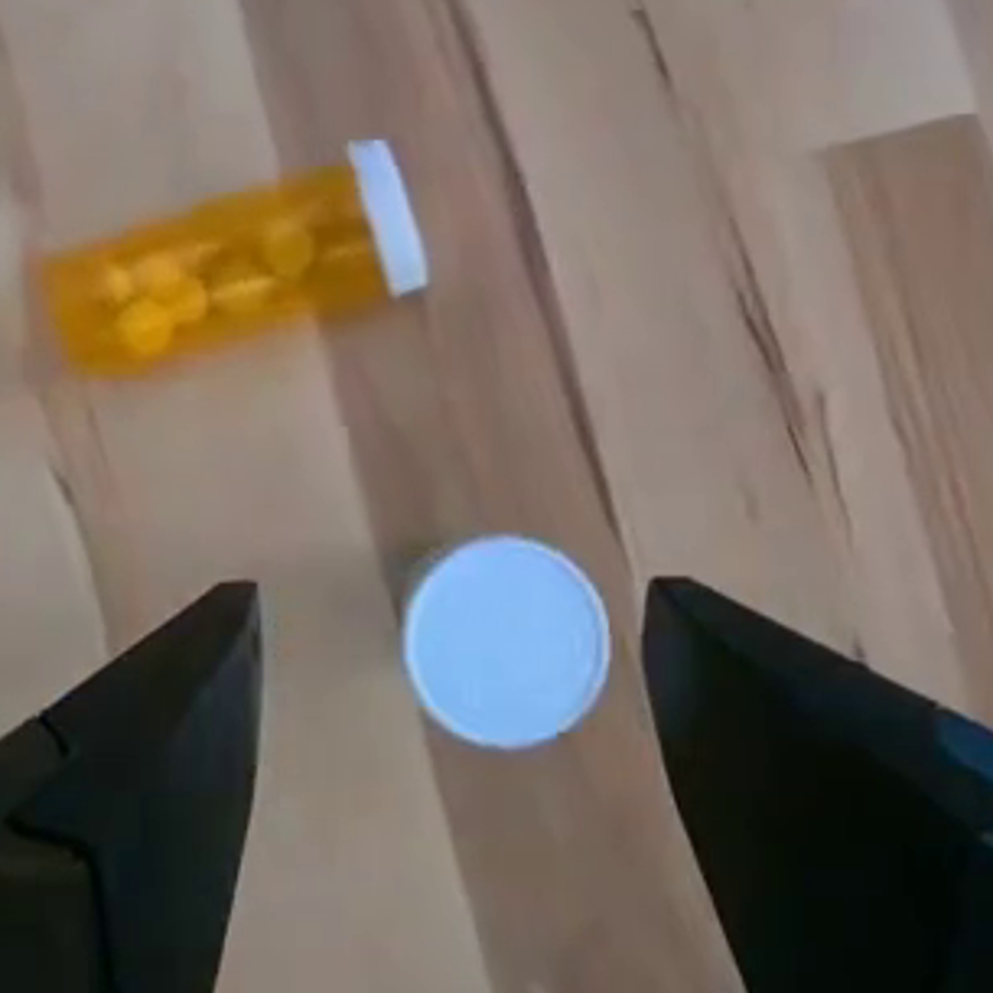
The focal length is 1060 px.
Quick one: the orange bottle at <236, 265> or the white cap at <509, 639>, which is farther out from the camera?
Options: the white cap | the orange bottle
the orange bottle
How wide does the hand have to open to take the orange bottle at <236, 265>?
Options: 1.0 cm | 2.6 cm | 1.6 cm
2.6 cm
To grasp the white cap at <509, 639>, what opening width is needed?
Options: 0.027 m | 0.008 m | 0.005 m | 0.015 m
0.027 m
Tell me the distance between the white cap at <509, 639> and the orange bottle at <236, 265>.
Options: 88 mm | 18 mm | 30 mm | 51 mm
88 mm
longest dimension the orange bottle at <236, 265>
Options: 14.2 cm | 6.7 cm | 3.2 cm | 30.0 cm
6.7 cm
